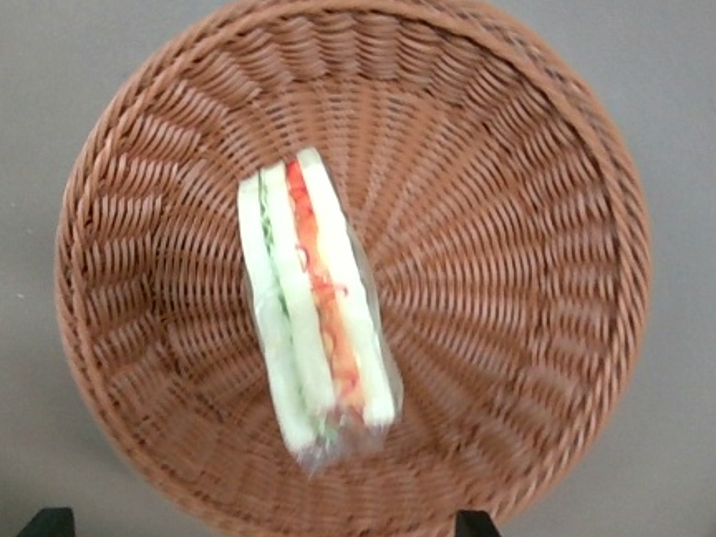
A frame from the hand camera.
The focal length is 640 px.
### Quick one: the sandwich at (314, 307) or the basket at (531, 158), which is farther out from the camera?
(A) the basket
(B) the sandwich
A

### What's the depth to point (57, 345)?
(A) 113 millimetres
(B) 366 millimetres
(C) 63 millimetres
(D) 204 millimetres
B

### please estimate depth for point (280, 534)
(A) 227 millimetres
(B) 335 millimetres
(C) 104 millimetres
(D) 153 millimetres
B

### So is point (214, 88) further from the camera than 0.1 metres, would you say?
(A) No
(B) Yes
B

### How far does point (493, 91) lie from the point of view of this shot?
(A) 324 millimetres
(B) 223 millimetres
A

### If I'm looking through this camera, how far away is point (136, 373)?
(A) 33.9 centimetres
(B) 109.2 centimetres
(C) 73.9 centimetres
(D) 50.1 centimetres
A

